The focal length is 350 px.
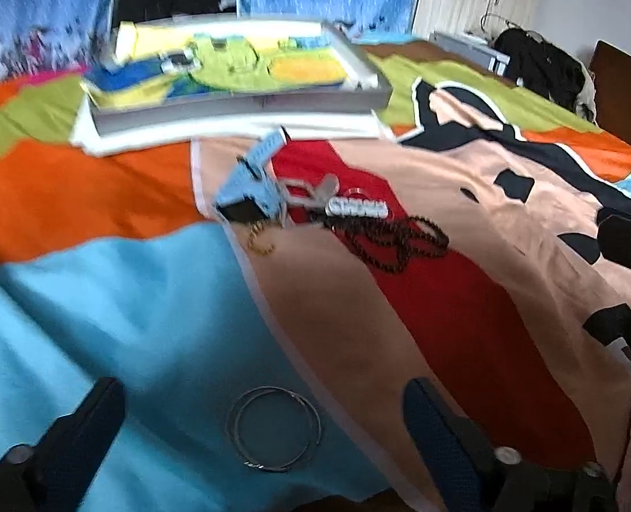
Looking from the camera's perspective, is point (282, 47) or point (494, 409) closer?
point (494, 409)

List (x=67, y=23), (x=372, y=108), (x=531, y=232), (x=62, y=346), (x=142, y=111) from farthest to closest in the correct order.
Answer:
(x=67, y=23)
(x=372, y=108)
(x=531, y=232)
(x=142, y=111)
(x=62, y=346)

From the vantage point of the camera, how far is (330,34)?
1.645 feet

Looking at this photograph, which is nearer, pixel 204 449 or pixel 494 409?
pixel 204 449

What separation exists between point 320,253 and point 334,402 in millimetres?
108

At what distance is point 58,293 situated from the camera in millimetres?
175

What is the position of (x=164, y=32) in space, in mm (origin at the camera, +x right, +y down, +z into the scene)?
(-215, -353, 428)

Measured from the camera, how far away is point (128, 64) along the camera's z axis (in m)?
0.391

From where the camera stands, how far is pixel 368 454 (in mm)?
159

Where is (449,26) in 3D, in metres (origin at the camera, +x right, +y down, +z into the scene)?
(0.609, -0.978, 1.190)

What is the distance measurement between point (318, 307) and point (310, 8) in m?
1.200

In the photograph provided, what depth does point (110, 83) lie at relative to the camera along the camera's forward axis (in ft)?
1.158

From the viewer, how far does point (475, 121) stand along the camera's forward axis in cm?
53.6

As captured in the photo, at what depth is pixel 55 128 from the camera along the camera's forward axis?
12.64 inches

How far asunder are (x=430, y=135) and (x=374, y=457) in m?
0.440

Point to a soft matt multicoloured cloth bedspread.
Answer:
[30,308]

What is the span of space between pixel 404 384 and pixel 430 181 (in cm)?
26.5

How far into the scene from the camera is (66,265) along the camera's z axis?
18.9 cm
